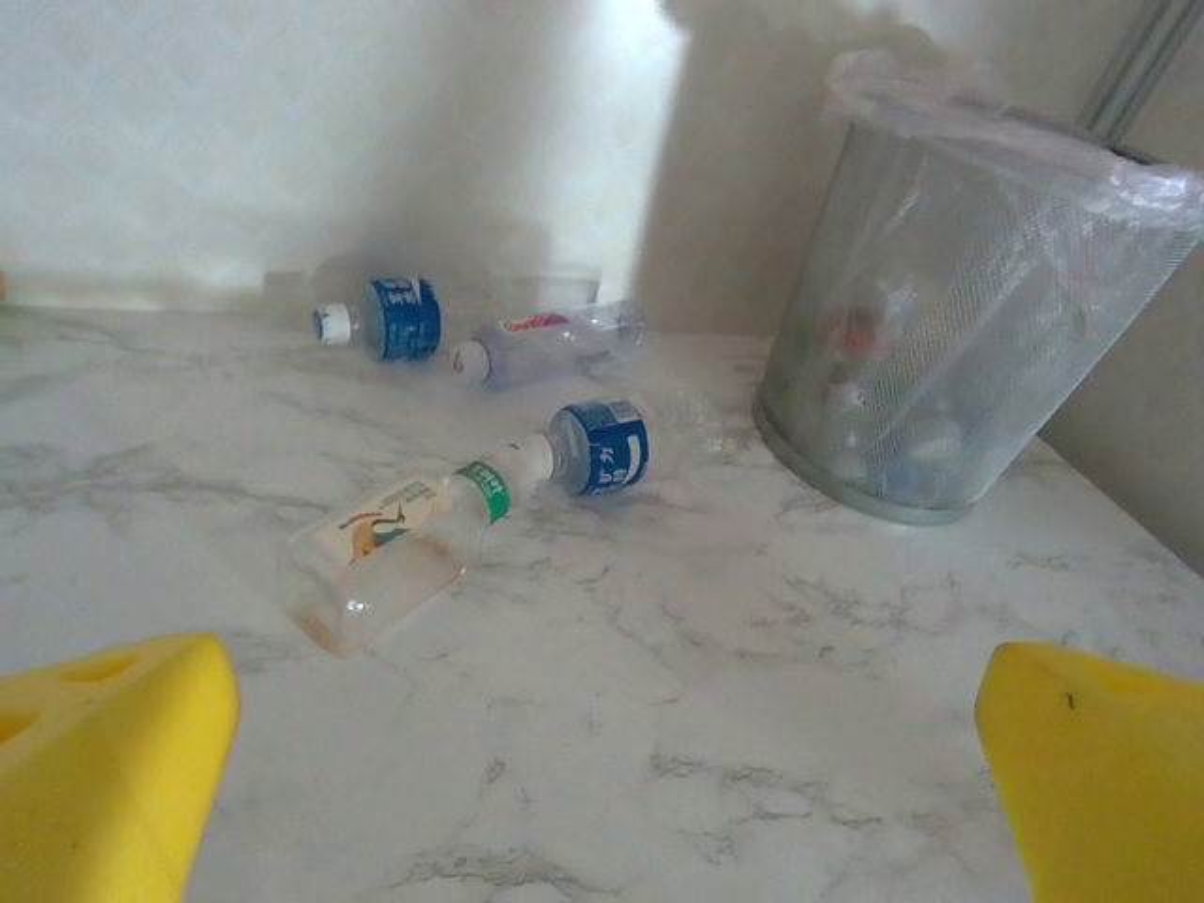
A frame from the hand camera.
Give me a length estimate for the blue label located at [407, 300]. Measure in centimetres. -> ~6 cm
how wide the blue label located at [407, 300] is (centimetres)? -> ~4 cm
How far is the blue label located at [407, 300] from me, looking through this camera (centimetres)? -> ~57 cm
